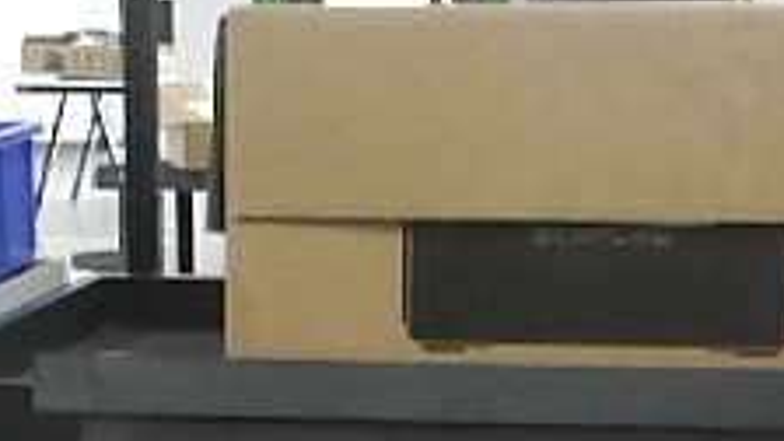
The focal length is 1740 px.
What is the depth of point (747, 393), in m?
1.04
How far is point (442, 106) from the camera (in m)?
1.05
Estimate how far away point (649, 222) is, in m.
1.05
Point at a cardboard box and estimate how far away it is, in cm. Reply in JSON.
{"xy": [484, 183], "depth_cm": 105.7}
